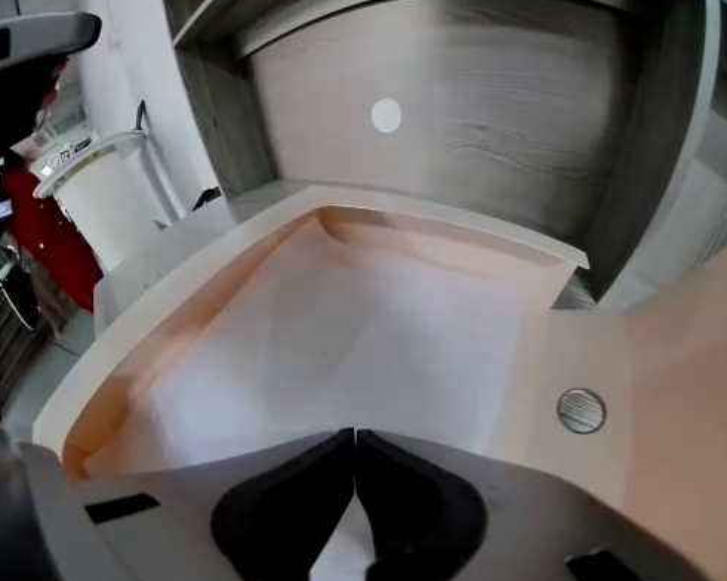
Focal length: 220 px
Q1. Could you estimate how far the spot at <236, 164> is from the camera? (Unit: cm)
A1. Approximately 42.8 centimeters

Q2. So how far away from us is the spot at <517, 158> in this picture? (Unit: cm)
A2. Approximately 23.3 centimeters

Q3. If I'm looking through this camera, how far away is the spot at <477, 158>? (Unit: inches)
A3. Approximately 10.4 inches

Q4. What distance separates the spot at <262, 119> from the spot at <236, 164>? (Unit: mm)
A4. Approximately 116 millimeters

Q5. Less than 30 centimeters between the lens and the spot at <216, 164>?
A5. Nope

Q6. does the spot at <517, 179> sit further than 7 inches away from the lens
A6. Yep

